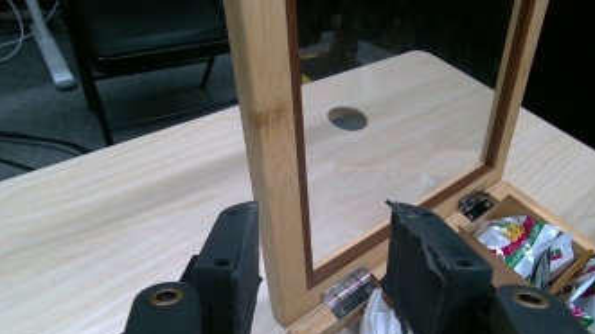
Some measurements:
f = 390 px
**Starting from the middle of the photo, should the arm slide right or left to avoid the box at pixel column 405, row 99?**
Left.

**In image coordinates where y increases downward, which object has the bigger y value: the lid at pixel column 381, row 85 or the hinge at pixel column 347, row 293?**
The hinge.

